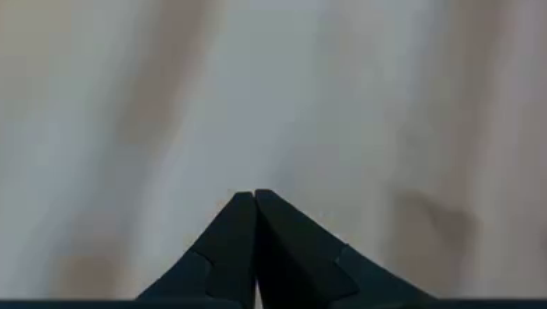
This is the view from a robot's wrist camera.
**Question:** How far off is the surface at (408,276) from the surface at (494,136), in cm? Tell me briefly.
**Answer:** The distance separating the surface at (494,136) and the surface at (408,276) is roughly 7.2 centimeters.

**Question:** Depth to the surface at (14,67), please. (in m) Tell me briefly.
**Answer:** The z-distance from the camera to the surface at (14,67) is 0.179 meters.

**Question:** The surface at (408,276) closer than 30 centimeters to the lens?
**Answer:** Yes.

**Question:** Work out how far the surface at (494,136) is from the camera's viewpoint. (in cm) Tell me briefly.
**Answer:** From where the picture was taken, the surface at (494,136) is about 20.8 centimeters away.

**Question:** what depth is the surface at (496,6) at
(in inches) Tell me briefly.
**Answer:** From the lens, the surface at (496,6) is about 8.7 inches away.

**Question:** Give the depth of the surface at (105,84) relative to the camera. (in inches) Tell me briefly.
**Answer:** Seen from the camera, the surface at (105,84) lies at a depth of 7.2 inches.

